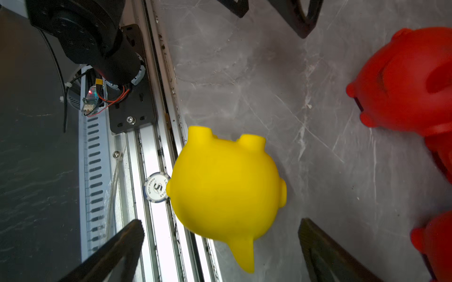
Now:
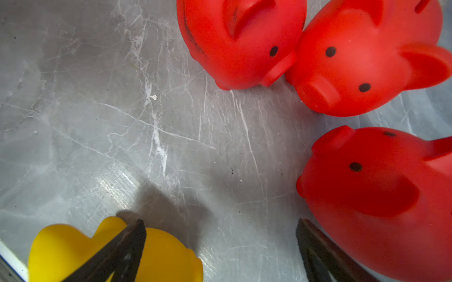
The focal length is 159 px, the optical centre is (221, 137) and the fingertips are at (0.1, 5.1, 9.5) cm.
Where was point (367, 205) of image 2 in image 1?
out of view
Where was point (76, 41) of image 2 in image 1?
[272, 54]
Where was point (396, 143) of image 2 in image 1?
out of view
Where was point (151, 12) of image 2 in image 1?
[325, 55]
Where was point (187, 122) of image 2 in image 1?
[328, 133]
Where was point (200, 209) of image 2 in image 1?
[317, 199]
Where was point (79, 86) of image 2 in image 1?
[265, 79]
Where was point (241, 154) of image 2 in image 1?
[364, 178]
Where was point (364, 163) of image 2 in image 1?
out of view
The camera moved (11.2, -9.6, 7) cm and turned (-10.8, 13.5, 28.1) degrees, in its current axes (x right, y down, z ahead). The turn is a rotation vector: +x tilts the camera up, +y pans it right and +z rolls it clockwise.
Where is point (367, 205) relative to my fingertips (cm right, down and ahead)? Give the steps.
In image 1: out of view, so can't triangulate
Depth: about 10.4 cm
Right of the camera: about 9.6 cm
Down from the camera: about 4.2 cm
Offset = (right, down, depth) - fingertips = (9.6, 4.2, 10.4) - (0.1, 5.1, 9.5) = (9.5, -0.9, 0.9) cm
Is that point where the fingertips would close? no
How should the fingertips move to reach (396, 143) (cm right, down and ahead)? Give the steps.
In image 1: out of view, so can't triangulate
Depth: about 11.4 cm
Right of the camera: about 12.7 cm
Down from the camera: about 0.4 cm
Offset = (right, down, depth) - fingertips = (12.7, 0.4, 11.4) - (0.1, 5.1, 9.5) = (12.6, -4.7, 1.9) cm
Is that point where the fingertips would close? no
